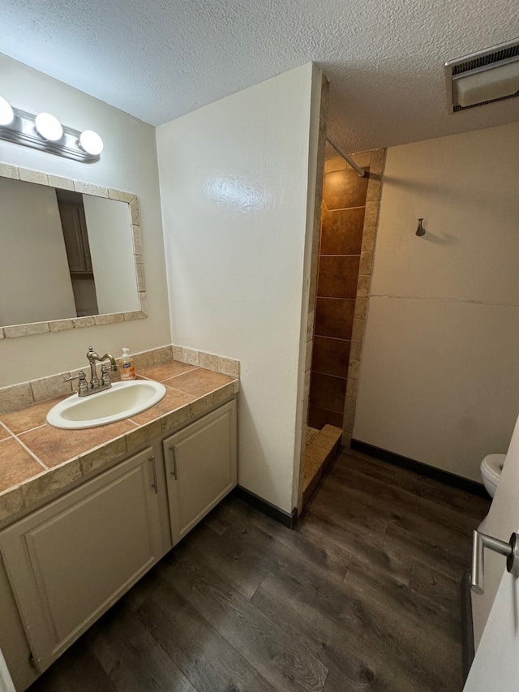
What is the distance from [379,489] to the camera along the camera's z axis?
1.91m

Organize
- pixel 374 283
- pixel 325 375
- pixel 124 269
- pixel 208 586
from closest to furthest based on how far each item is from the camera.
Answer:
pixel 208 586 → pixel 124 269 → pixel 374 283 → pixel 325 375

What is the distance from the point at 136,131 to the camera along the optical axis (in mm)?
1521

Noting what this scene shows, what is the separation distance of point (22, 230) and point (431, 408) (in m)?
2.59

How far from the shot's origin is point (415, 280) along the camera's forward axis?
1.83m

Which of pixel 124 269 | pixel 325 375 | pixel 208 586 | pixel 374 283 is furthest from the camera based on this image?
pixel 325 375

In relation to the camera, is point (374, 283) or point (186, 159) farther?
point (374, 283)

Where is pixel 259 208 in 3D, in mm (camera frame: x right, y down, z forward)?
(2, -672, 1321)

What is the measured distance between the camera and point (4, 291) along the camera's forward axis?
3.90ft

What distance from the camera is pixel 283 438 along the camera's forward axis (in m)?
1.52

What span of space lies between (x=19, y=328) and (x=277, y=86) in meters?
1.55

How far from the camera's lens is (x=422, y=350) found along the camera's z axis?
1.89m

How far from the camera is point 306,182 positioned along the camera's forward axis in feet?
3.82

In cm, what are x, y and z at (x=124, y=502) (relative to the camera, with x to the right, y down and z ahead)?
(-56, 65, 112)

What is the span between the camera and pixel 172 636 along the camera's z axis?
3.72 feet

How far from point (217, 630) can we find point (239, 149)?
2176 millimetres

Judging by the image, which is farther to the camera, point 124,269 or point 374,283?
point 374,283

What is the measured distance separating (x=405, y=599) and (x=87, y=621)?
138 cm

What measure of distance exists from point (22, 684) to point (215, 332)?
5.04 ft

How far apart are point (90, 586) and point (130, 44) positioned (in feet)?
6.78

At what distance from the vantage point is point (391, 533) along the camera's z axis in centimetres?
159

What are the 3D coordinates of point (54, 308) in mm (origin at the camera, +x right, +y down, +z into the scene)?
(-1008, -184, 1335)

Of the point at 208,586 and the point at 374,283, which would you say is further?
the point at 374,283
